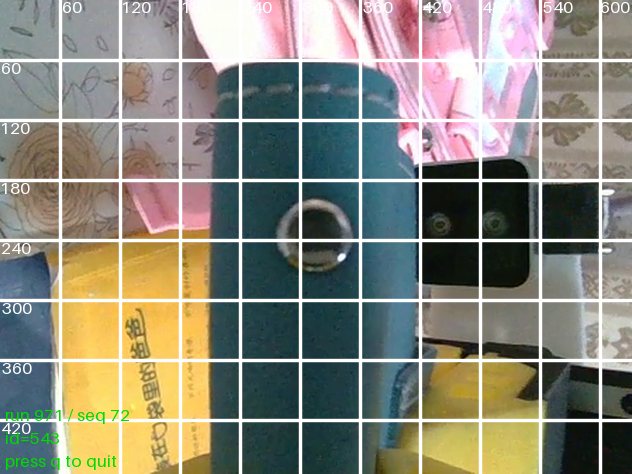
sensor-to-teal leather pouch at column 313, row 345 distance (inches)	2.0
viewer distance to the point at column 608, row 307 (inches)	27.9
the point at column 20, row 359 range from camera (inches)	6.5
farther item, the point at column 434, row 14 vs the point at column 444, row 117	point at column 444, row 117
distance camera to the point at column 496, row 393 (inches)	4.8
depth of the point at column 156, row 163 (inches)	9.4
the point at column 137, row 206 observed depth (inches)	8.4
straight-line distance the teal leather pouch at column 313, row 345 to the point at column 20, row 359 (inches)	5.9
